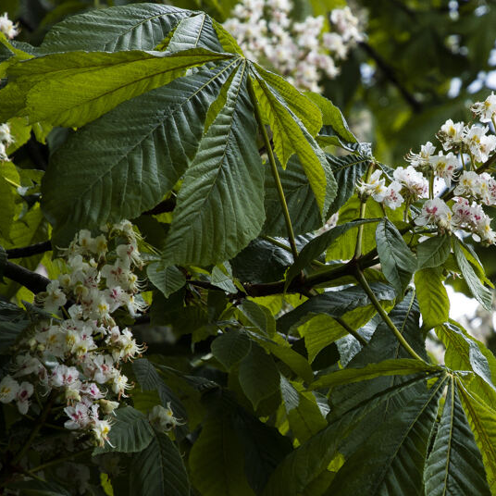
How far away does the green leaf at (93, 81) sit from the point where this was shot?
The camera is 102.0 centimetres from the green leaf at (93, 81).
Report the point-to-point distance between pixel (248, 277) and the green stem at (279, 190).
Roughly 9.8 centimetres.
Depth to the green stem at (279, 190), please.
Depth: 108.8 centimetres.
Please estimate how far the shaded leaf at (220, 187) lies from the green leaf at (93, 81).
Looks like 11.5 centimetres.
Tell me how far into the scene the shaded leaf at (220, 187) sits, measured from the camera.
Somewhere near 101.0 centimetres.
How far away from the viewer does pixel (118, 288) sit?
It's 108.1 centimetres away.
